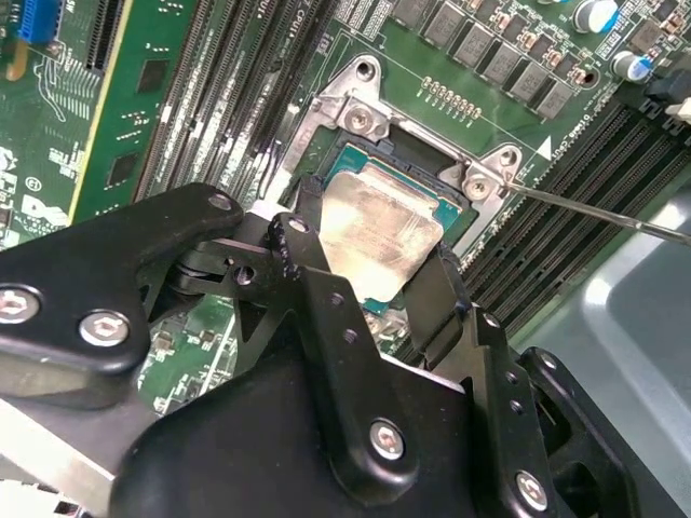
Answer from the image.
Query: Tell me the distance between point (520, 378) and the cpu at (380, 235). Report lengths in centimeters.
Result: Just about 6.5 centimeters.
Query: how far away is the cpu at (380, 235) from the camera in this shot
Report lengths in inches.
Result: Approximately 5.7 inches.
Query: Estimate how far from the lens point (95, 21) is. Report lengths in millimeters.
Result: Its depth is about 120 millimeters.
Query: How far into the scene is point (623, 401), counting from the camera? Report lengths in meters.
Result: Its depth is about 0.141 meters.
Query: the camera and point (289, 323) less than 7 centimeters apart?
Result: No.
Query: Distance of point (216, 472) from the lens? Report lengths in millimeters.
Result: About 53 millimeters.
